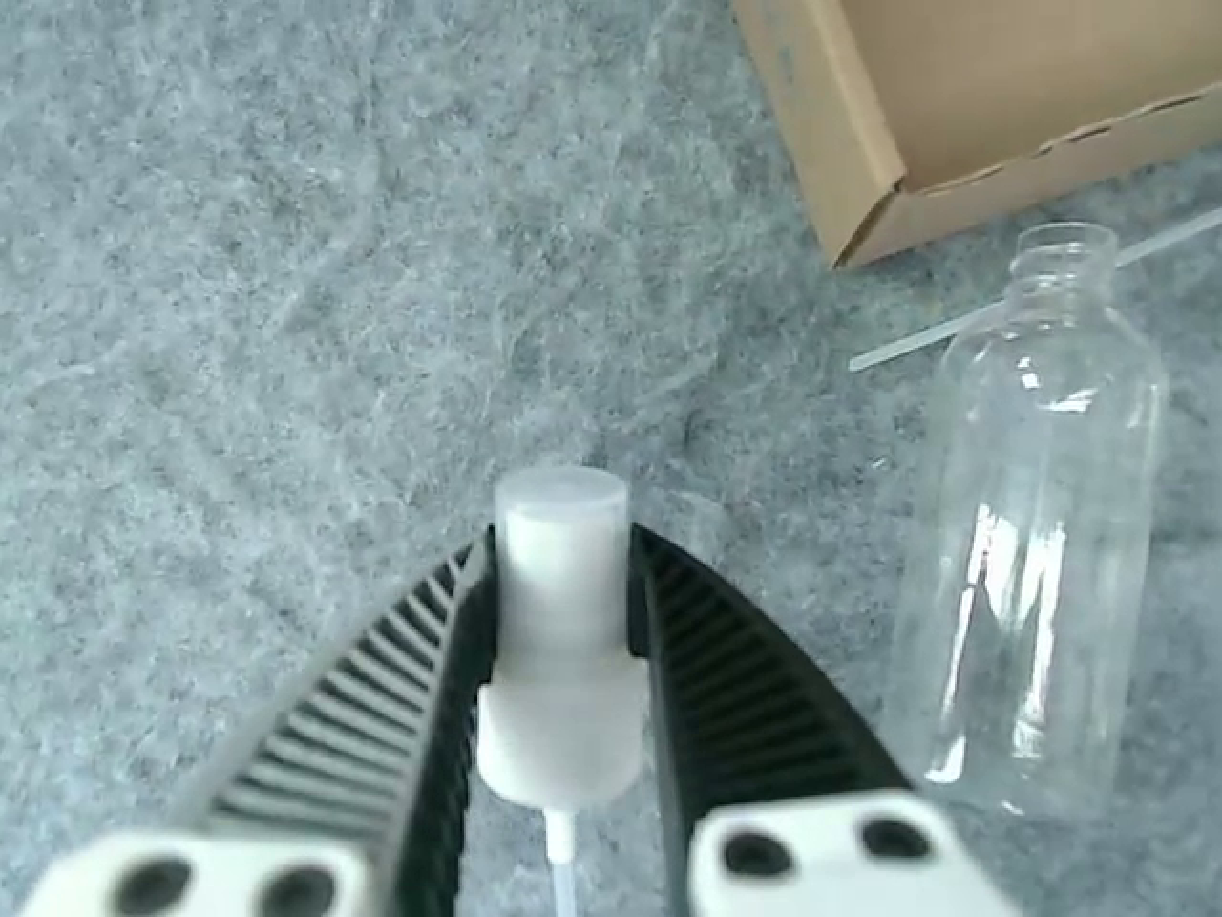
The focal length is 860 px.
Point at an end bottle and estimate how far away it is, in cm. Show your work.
Pixel: (1032, 554)
Edge pixels: (987, 808), (1080, 223)
Size in pixels = √((1080 - 987)² + (808 - 223)²) = 592 px
True size ≈ 12.7 cm
Distance = focal length · true size / size in pixels = 860 · 12.7 / 592 = 18.4 cm
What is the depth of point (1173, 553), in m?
0.181
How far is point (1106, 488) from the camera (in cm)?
18.3
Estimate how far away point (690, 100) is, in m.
0.196
